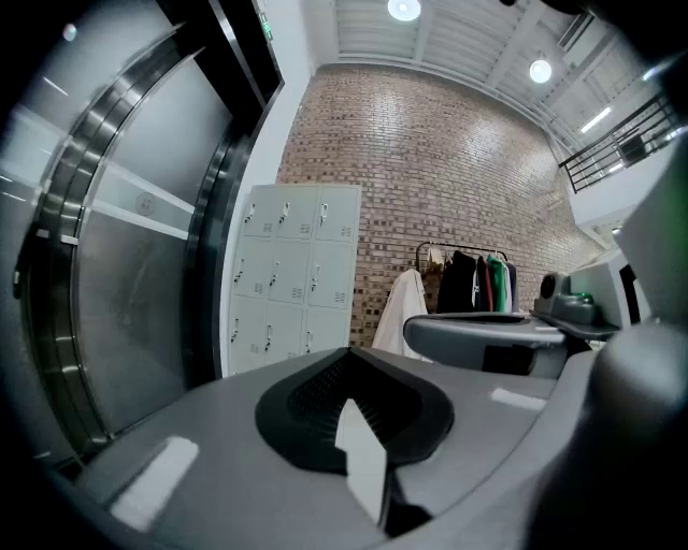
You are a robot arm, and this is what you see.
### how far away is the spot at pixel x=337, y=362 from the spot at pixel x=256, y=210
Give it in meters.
Around 1.35 meters

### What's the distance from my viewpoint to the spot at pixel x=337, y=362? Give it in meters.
Around 0.09 meters

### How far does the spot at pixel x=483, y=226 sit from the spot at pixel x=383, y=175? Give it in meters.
Around 1.28 meters

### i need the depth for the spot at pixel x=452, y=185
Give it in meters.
Around 1.54 meters

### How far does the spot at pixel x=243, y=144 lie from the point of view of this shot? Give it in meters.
Around 0.99 meters

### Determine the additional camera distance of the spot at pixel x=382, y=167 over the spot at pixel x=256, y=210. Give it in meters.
Around 0.46 meters

